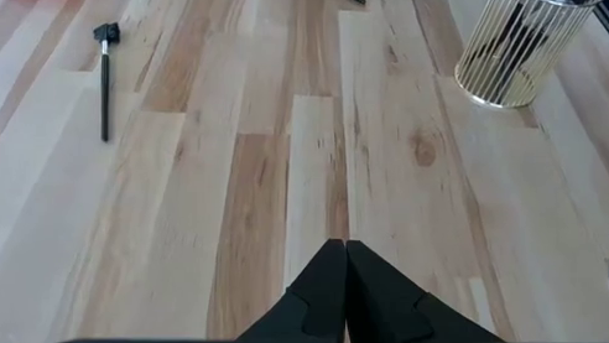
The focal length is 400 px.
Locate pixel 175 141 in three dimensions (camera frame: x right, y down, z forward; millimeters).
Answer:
(-101, -23, 318)

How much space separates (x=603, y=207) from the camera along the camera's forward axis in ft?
0.998

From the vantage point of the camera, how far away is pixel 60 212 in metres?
0.272

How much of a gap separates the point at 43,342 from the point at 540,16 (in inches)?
15.77

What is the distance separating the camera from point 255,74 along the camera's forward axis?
37.4 cm

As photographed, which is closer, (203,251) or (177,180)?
(203,251)

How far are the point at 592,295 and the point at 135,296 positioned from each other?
29.5cm

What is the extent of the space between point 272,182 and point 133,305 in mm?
123

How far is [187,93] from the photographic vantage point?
353mm

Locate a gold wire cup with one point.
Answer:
(520, 34)

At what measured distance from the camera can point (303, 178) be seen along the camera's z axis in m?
0.303

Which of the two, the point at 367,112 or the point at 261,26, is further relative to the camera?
the point at 261,26

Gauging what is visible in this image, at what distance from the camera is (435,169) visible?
31.8cm

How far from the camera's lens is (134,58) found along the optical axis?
377 mm

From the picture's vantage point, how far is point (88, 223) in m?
0.268

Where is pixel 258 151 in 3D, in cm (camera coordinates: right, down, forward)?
(-3.6, -1.5, 31.7)

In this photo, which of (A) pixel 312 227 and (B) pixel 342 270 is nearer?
(B) pixel 342 270

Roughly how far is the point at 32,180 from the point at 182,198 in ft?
0.352
